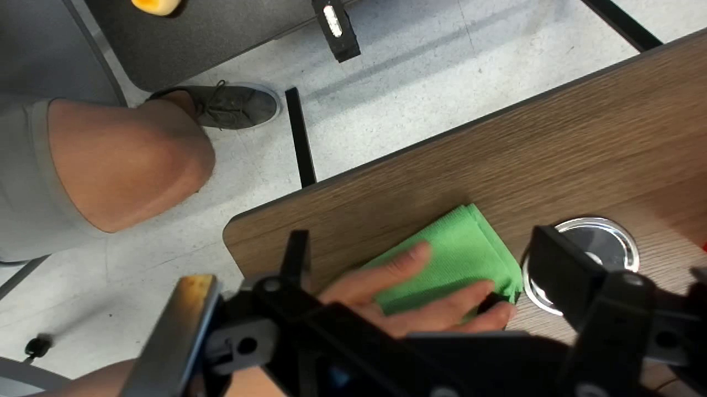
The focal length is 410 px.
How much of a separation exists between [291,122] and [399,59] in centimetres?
30.0

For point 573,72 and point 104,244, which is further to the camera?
point 104,244

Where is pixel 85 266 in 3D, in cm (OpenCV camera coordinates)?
(-78.1, 19.6, 118.1)

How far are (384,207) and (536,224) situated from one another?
0.131 m

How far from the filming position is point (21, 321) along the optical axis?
4.088ft

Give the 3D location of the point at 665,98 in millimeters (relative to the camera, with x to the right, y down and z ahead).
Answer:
(236, -77, 308)

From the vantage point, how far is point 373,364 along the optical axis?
0.078 m

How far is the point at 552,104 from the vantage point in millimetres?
312

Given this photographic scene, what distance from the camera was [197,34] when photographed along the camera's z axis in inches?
12.41

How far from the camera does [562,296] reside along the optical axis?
0.452ft

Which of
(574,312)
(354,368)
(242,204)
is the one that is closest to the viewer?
(354,368)

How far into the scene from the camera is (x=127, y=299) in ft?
4.000

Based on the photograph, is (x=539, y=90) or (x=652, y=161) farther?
(x=539, y=90)

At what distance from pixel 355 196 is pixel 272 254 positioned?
0.093 m

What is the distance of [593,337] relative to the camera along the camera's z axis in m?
0.087

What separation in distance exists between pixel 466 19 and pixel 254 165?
62.8 centimetres

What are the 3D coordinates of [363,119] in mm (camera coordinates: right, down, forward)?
(25, -200, 1016)

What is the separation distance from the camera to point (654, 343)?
0.114 meters

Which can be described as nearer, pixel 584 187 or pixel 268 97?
pixel 584 187

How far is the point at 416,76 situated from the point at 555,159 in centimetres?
70.3

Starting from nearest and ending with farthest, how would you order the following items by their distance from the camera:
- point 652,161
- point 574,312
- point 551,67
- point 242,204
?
point 574,312, point 652,161, point 551,67, point 242,204

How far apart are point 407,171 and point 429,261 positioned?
0.279 feet

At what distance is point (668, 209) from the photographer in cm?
33.8
